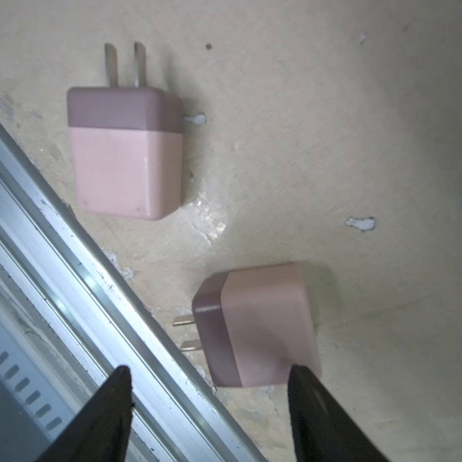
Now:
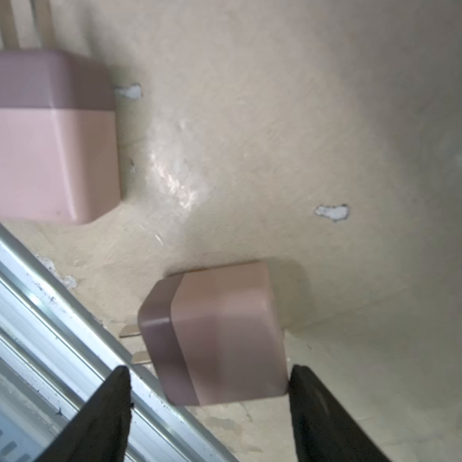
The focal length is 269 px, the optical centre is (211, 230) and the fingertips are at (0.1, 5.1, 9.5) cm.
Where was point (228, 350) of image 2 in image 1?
[267, 336]
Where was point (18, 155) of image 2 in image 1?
[113, 164]
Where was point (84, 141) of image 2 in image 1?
[163, 156]
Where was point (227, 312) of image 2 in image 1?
[268, 302]
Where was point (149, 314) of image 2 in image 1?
[202, 302]
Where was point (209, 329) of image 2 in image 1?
[253, 319]
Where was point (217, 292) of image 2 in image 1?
[260, 287]
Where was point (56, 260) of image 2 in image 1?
[118, 253]
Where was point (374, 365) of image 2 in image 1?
[397, 368]
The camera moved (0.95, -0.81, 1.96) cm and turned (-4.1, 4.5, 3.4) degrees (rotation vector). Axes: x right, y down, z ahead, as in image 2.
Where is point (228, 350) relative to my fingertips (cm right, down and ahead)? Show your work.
Same point in image 1: (267, 336)
Lens distortion: small
Corrected for the turn = (267, 336) rotated by (4.1, -4.5, -3.4) degrees = (250, 310)
Parallax in y = 310 - 350 = -40 px
Pixels from centre = 310 - 230 = 80 px
Depth = (focal length * move down - pixels from centre * move ahead) / parallax = (269 * (-0.81) - 80 * 1.96) / (-40) = (-217.89 - 156.8) / (-40) = -374.69 / (-40) = 9.4 cm
Right of the camera ~ 0.6 cm
Down from the camera ~ 3.9 cm
Offset = (right, down, depth) - fingertips = (0.6, 3.9, 9.4) - (0.1, 5.1, 9.5) = (0.5, -1.2, -0.1) cm
If I closed now, would that point be between the fingertips? maybe
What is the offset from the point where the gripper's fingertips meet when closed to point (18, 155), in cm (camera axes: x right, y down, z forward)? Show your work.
Same point in image 1: (113, 164)
Lens distortion: small
Corrected for the turn = (113, 164) rotated by (4.1, -4.5, -3.4) degrees = (81, 148)
Parallax in x = 81 - 18 = 63 px
Pixels from centre = 81 - 211 = -130 px
Depth = (focal length * move right - pixels from centre * move ahead) / parallax = (269 * 0.95 - (-130) * 1.96) / 63 = (255.55 - (-254.8)) / 63 = 510.35 / 63 = 8.1 cm
Right of the camera ~ -5.8 cm
Down from the camera ~ -2.1 cm
Offset = (right, down, depth) - fingertips = (-5.8, -2.1, 8.1) - (0.1, 5.1, 9.5) = (-5.9, -7.2, -1.4) cm
If I closed now, would that point be between the fingertips? no
